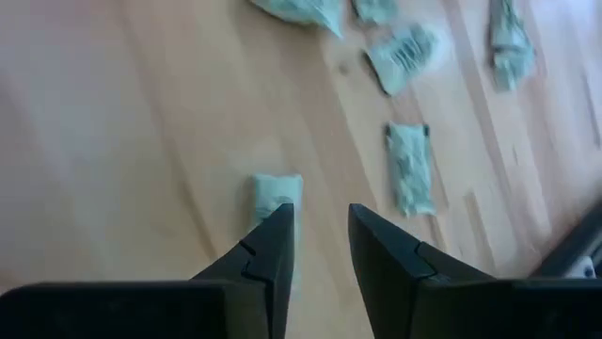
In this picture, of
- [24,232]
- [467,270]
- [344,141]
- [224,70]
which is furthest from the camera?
[344,141]

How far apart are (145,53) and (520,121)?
0.28m

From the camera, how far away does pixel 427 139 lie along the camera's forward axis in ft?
0.64

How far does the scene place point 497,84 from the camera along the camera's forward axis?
240mm

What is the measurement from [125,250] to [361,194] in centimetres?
12.1

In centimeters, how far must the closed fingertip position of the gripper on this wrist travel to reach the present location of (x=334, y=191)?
6.1

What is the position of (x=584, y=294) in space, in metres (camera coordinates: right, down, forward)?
(0.033, 0.015, 0.036)

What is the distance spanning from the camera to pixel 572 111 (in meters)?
0.29

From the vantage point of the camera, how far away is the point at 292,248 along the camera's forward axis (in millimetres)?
88

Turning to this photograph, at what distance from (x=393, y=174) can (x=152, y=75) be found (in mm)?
139

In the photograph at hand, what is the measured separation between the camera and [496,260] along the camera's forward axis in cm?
23.2

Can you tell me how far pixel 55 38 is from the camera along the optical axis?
0.12 meters

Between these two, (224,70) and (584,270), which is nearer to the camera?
(224,70)

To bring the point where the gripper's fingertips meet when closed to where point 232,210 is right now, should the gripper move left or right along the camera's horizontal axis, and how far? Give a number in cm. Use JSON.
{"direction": "left", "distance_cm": 4.1}

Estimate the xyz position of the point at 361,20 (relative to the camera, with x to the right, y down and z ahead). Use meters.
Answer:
(0.036, -0.085, 0.177)

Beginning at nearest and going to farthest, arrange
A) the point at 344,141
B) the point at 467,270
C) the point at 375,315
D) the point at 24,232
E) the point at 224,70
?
the point at 467,270, the point at 375,315, the point at 24,232, the point at 224,70, the point at 344,141

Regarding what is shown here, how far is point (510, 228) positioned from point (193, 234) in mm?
240

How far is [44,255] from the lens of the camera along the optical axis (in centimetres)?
11.2

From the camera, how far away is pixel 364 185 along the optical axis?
0.18m

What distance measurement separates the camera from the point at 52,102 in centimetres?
11.4

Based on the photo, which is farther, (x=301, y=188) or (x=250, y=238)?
(x=301, y=188)

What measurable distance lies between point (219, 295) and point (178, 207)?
10.8cm

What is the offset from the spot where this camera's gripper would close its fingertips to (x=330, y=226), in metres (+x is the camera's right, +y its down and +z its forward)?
(0.007, 0.013, 0.058)

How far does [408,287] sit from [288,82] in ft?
0.40

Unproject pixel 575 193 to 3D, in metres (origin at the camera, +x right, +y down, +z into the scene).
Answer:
(0.265, 0.025, 0.291)

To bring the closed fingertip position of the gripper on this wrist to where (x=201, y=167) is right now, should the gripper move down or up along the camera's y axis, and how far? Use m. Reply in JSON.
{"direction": "up", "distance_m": 0.019}

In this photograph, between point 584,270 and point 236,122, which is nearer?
point 236,122
